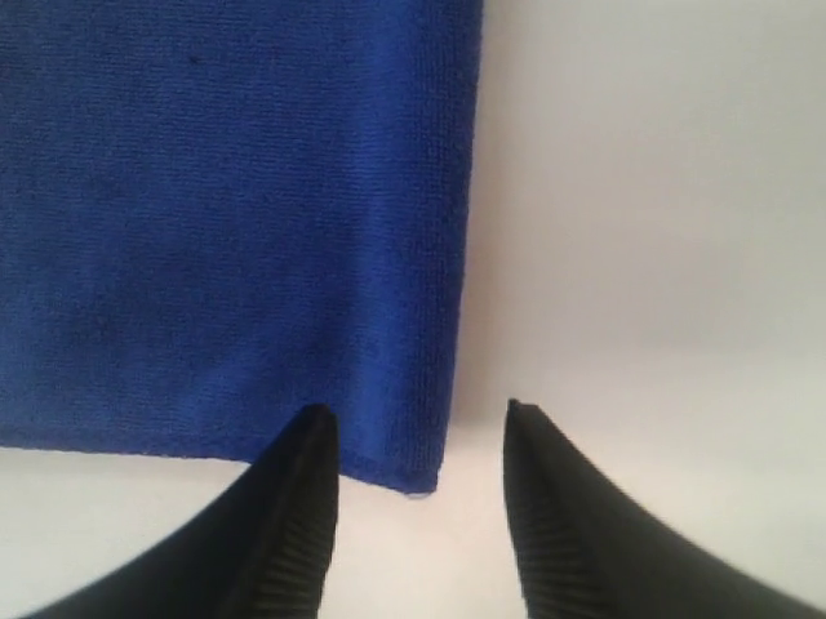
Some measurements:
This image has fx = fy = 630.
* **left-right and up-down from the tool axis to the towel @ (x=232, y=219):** 4.3 centimeters left, then 3.3 centimeters up
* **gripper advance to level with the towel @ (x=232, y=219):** 4.3 centimeters
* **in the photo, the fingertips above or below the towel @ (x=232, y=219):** below
